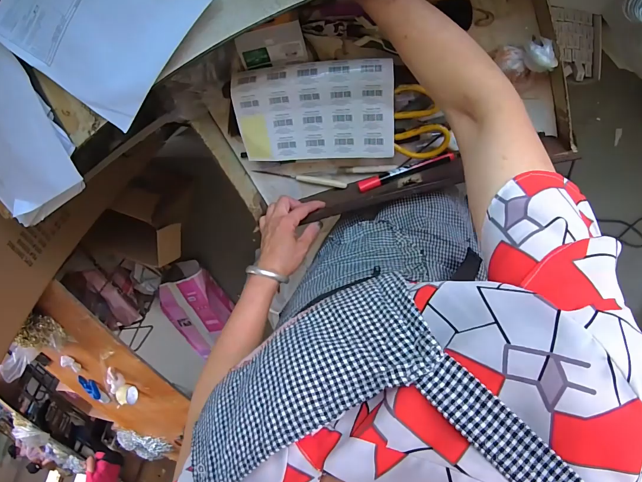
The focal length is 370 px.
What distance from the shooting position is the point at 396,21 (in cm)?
29.2

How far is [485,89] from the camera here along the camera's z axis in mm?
255

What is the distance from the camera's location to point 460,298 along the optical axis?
0.662 ft

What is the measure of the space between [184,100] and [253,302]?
0.952ft

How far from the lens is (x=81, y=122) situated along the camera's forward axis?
0.39m

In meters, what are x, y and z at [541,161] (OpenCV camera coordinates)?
(0.151, -0.060, 0.218)

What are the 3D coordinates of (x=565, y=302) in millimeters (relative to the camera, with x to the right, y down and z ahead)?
(124, 27, 154)

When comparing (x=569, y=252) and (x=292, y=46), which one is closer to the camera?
(x=569, y=252)

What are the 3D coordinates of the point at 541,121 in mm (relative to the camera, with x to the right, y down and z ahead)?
(317, -187, 449)

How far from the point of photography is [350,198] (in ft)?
1.75

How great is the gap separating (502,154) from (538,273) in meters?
0.09

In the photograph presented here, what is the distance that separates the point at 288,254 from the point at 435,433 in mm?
362

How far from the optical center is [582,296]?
15.1 cm

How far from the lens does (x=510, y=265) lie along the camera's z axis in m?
0.19

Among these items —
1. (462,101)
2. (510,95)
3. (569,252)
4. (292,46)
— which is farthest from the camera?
(292,46)

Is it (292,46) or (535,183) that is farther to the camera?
(292,46)

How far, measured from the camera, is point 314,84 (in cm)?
44.0

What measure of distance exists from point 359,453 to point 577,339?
0.12 meters

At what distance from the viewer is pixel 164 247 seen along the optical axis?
1180mm

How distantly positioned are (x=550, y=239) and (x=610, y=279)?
0.04 metres

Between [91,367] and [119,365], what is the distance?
189 mm

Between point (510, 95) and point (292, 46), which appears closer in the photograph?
point (510, 95)

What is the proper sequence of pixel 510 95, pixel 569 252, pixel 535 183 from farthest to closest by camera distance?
1. pixel 510 95
2. pixel 535 183
3. pixel 569 252
